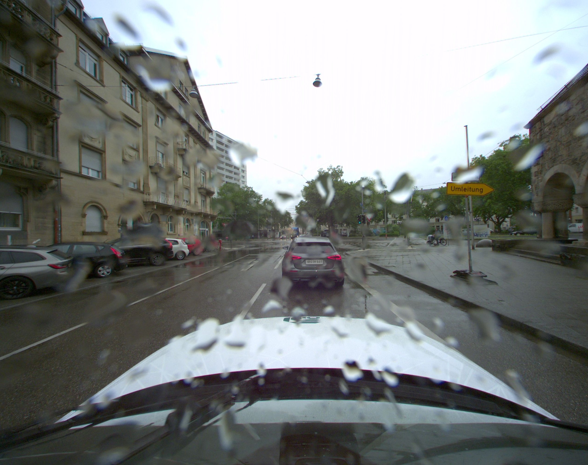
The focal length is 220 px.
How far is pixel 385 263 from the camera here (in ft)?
32.9

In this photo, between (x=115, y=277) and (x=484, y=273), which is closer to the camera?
(x=484, y=273)

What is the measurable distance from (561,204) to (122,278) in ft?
66.9

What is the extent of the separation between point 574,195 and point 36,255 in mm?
19168

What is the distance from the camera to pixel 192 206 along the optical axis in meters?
30.1

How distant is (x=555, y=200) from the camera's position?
10.6m

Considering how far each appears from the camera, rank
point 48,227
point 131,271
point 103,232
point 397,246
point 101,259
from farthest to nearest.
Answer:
1. point 397,246
2. point 103,232
3. point 48,227
4. point 131,271
5. point 101,259

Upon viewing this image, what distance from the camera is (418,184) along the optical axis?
6510 millimetres

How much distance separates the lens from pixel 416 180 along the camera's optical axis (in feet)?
21.4

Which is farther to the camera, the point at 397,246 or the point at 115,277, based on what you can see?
the point at 397,246

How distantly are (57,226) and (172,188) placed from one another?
517 inches

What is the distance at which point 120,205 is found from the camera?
18.1m

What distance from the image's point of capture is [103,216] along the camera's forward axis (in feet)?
54.4

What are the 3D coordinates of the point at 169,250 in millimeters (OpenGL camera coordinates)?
(-7297, -1067, -13290)

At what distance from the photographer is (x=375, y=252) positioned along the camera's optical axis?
14834 mm

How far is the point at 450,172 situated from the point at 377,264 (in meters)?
4.80

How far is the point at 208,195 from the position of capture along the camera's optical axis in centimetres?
3516

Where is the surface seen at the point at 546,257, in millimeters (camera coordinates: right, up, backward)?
(9606, -941, -8307)

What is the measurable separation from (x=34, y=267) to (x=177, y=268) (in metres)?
8.88

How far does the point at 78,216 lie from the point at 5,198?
11.3 feet

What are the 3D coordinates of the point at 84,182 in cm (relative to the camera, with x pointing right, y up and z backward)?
(-1382, 322, -1509)

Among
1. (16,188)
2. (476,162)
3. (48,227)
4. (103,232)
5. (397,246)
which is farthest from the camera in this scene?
(397,246)

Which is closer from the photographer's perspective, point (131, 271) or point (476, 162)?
point (476, 162)
